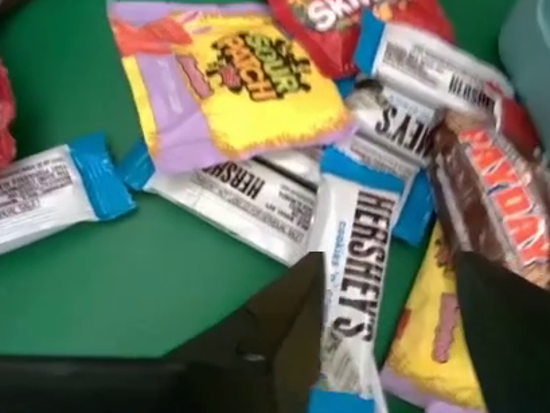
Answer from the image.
Prompt: For this image, determine the depth of the spot at pixel (x=527, y=390).
Response: 6.5 cm

Prompt: Estimate depth: the teal tray at pixel (x=546, y=73).
Response: 16.8 cm

Prompt: Estimate the distance from the camera to the spot at pixel (x=28, y=345).
Response: 14.6 cm

Prompt: Tell me the distance from the viewpoint to the spot at pixel (x=256, y=210).
Response: 15.8 cm

Prompt: Range to the spot at pixel (x=34, y=39)?
Response: 18.3 cm

Prompt: farther from camera: the spot at pixel (x=521, y=310) than the spot at pixel (x=327, y=215)? (yes/no)
Response: No

Prompt: How far off is the spot at pixel (x=503, y=145) from whoever took this picture?
Response: 14.9 cm

